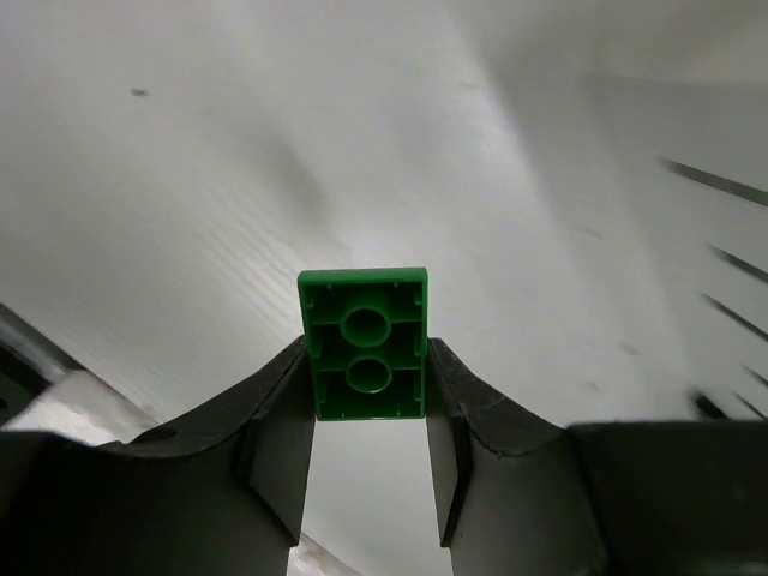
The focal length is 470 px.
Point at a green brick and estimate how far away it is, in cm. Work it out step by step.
Position in the image: (364, 317)
Endpoints: (308, 345), (426, 342)
Size in the image = sqrt((426 - 308)**2 + (345 - 342)**2) = 118 px
Real size ~ 3.2 cm
Distance from the camera = focal length * real size / size in the image = 470 * 3.2 / 118 = 12.7 cm
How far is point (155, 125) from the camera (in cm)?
16.6
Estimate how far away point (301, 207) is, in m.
0.18
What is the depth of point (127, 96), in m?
0.16
